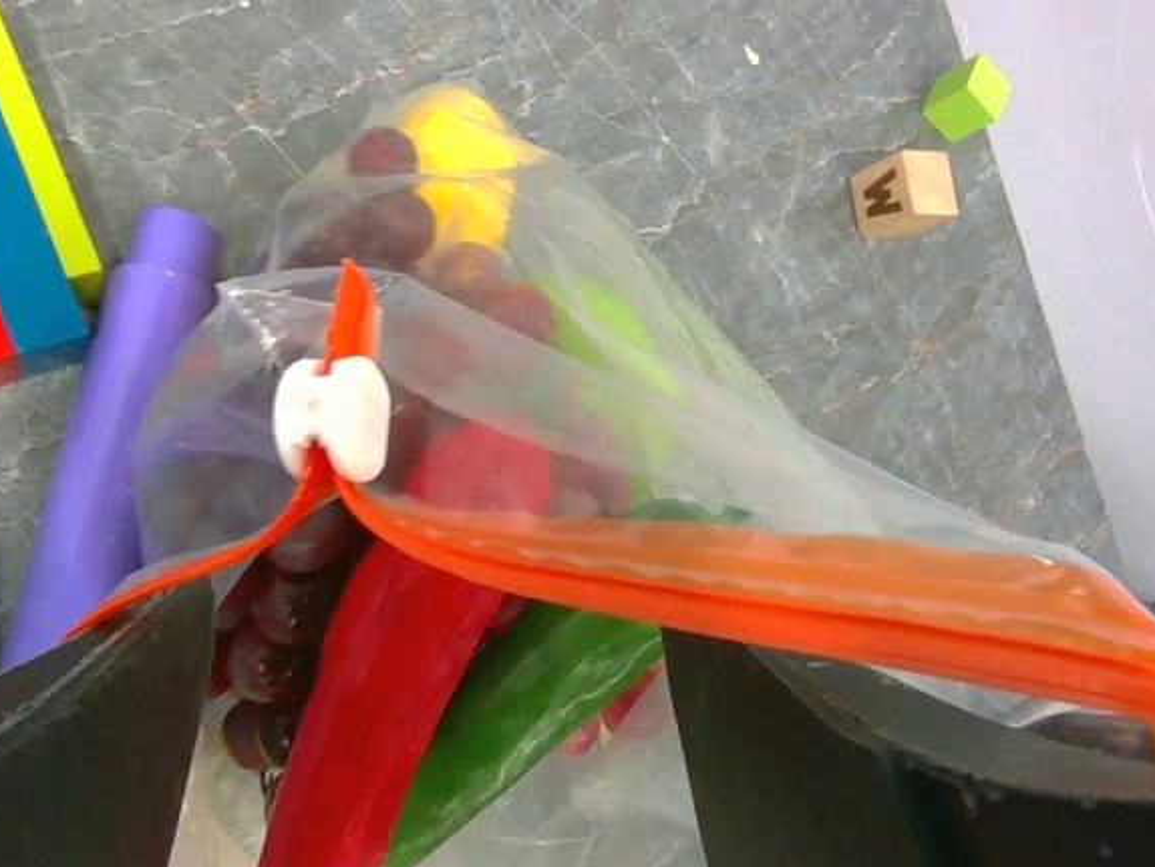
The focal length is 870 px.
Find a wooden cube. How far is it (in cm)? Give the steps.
Position in the image: (902, 190)
Endpoints: (895, 154), (912, 235)
Size in the image = √((912 − 895)² + (235 − 154)²) = 83 px
True size ≈ 3.6 cm
Distance from the camera = focal length × true size / size in the image = 870 × 3.6 / 83 = 37.7 cm
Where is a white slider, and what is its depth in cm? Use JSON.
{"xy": [333, 407], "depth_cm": 11.9}
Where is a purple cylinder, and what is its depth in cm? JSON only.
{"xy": [161, 292], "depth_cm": 24.3}
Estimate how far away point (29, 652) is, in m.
0.22
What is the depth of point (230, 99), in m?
0.29
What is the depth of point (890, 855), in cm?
7.4
